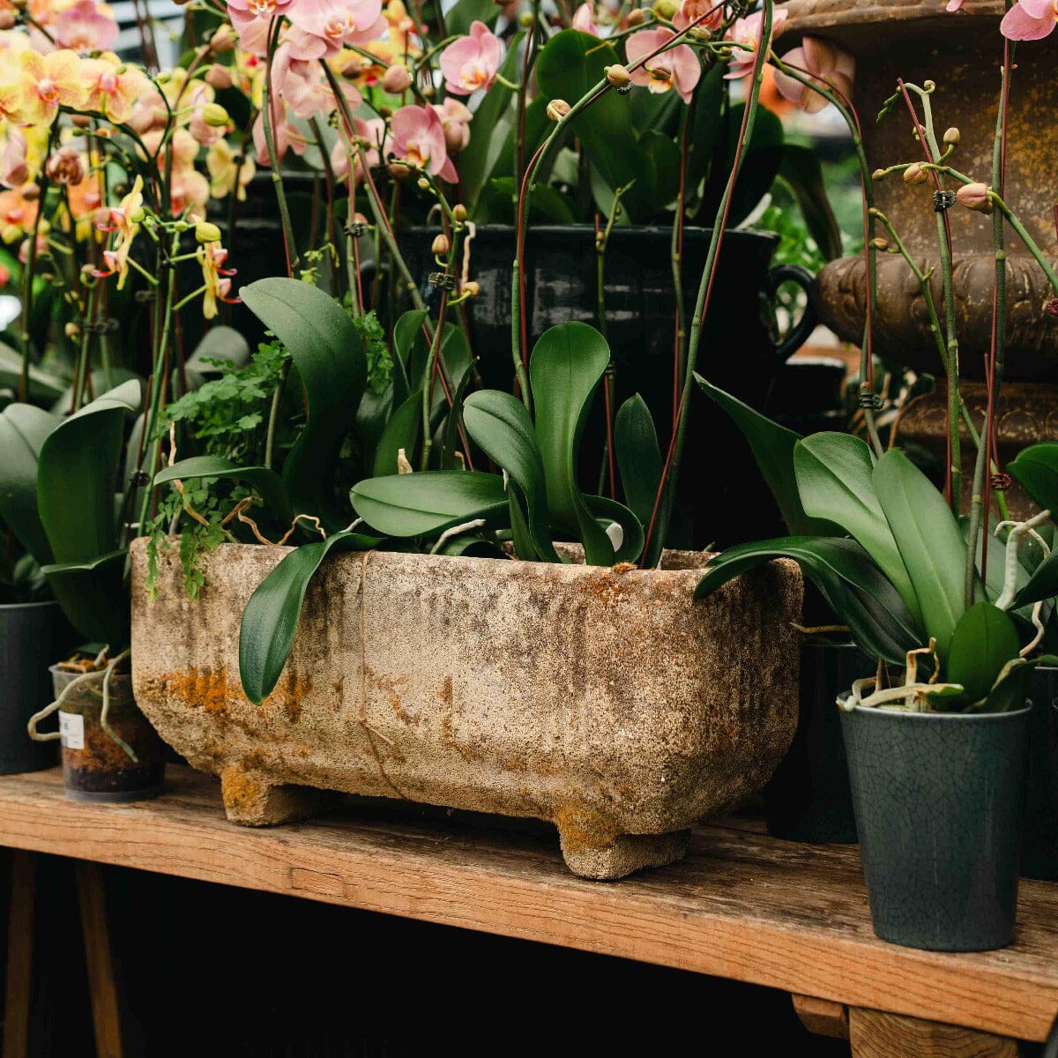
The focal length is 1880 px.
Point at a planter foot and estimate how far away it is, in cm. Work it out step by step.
Position in the image: (622, 853)
Edge pixels: (562, 858), (689, 845)
Size in the image = √((689 − 562)² + (858 − 845)²) = 128 px
Actual size ≈ 8.0 cm
Depth = focal length × actual size / size in the image = 1880 × 8.0 / 128 = 117.5 cm
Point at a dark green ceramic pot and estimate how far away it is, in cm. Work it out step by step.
Position in the image: (938, 823)
Edge pixels: (926, 713), (953, 950)
Size in the image = √((953 − 926)² + (950 − 713)²) = 239 px
Actual size ≈ 13.4 cm
Depth = focal length × actual size / size in the image = 1880 × 13.4 / 239 = 105.4 cm
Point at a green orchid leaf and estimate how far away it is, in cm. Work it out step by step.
Position in the image: (319, 379)
Edge pixels: (301, 281), (330, 529)
Size in the image = √((330 − 301)² + (529 − 281)²) = 250 px
Actual size ≈ 16.6 cm
Depth = focal length × actual size / size in the image = 1880 × 16.6 / 250 = 124.8 cm
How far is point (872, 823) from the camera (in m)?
1.07
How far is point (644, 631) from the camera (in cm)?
112.7
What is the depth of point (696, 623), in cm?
112.9
